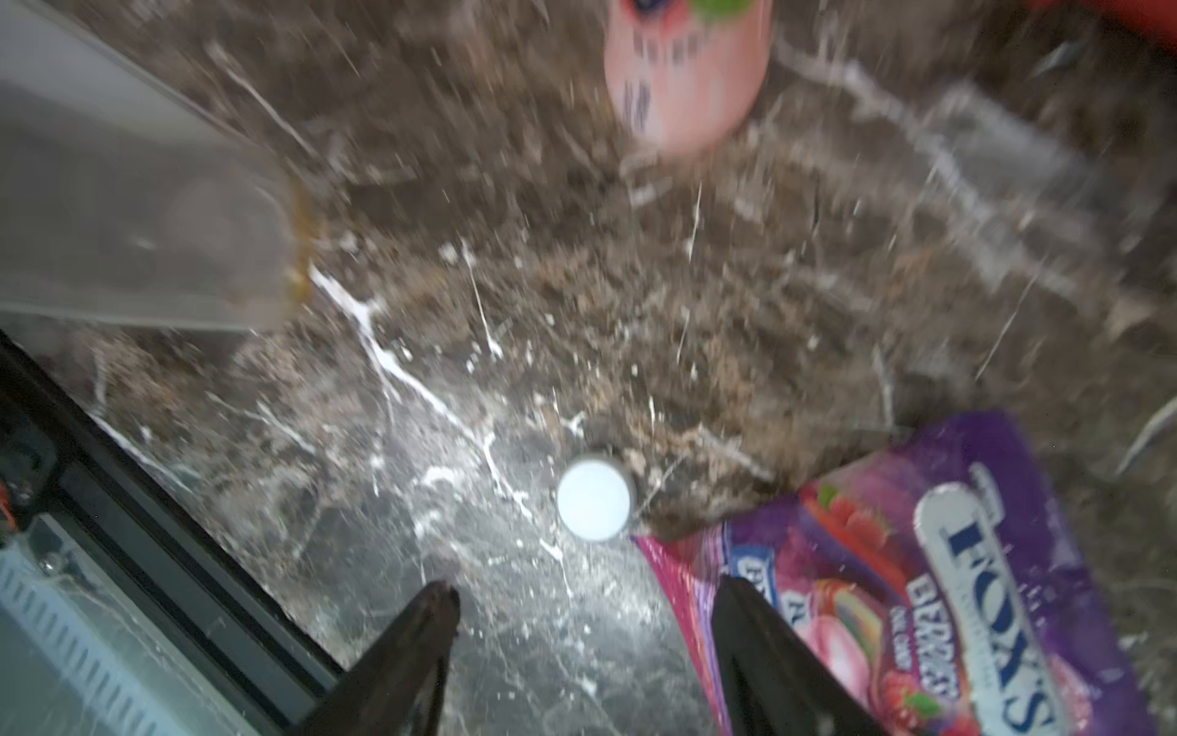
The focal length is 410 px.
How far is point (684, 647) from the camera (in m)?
0.21
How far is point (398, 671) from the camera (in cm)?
6.9
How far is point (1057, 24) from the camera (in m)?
0.18
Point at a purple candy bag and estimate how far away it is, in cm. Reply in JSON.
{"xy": [917, 563], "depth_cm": 15.6}
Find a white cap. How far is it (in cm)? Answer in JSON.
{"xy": [594, 492], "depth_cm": 20.4}
